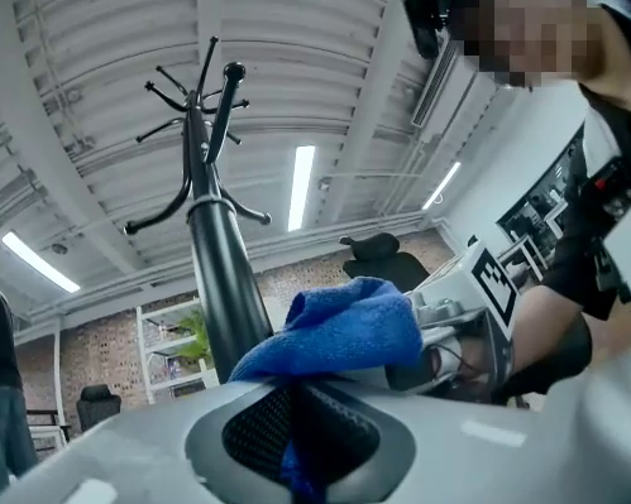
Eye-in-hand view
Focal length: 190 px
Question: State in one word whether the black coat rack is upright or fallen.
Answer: Upright

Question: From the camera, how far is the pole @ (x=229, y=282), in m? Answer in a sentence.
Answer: The pole @ (x=229, y=282) is at a depth of 0.13 m.

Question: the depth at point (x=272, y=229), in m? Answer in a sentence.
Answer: Point (x=272, y=229) is at a depth of 3.25 m.

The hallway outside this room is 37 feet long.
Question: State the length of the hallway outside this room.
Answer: 37 feet

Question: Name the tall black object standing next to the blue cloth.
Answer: The coat rack

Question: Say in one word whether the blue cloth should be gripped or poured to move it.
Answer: Gripped

